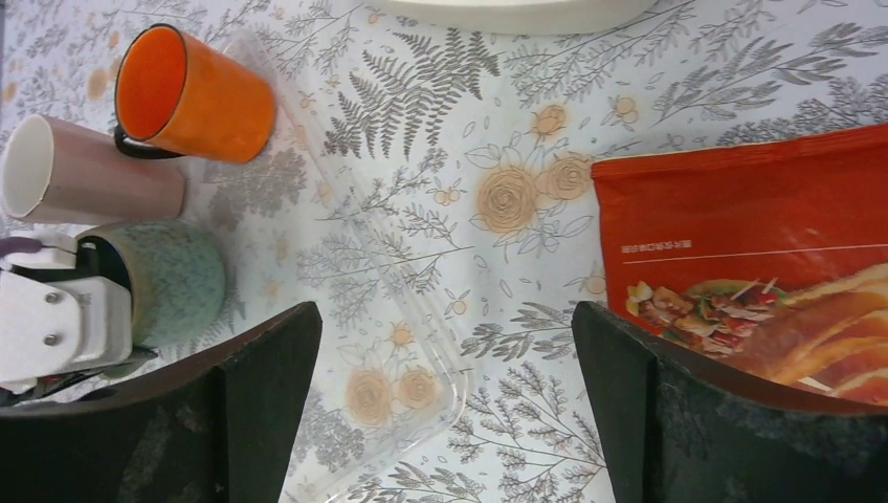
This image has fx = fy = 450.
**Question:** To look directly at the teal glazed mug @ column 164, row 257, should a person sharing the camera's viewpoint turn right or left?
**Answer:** Left

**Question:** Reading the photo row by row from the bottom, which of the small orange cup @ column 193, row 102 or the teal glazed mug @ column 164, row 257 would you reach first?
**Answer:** The teal glazed mug

